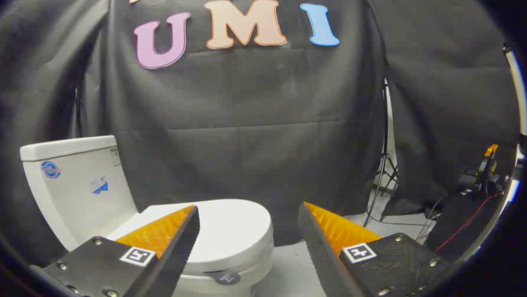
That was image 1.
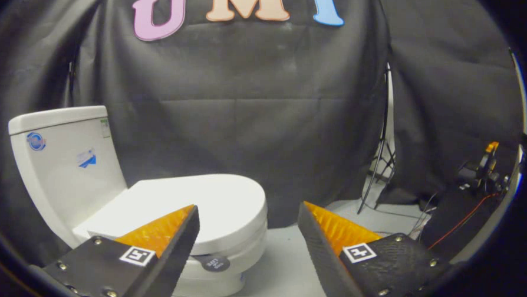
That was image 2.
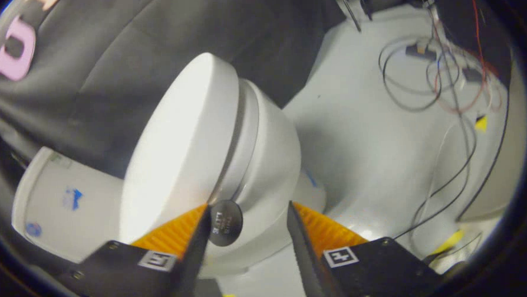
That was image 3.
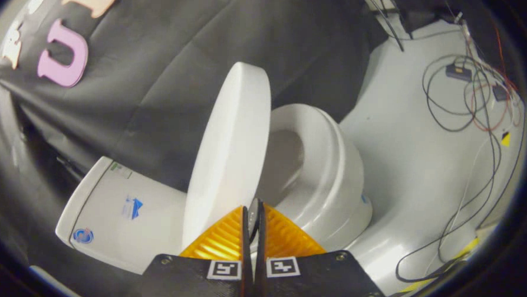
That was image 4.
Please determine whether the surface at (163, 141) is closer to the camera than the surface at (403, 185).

Nope.

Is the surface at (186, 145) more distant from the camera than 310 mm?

Yep.

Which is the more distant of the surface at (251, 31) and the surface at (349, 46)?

The surface at (349, 46).

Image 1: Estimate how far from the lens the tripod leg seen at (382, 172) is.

969 mm.

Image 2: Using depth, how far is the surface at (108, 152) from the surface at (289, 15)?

937 mm.

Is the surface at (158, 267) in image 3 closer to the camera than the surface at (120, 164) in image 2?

Yep.

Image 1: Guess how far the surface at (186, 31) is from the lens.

686 mm.

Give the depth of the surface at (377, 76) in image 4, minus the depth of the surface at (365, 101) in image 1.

-161 mm.

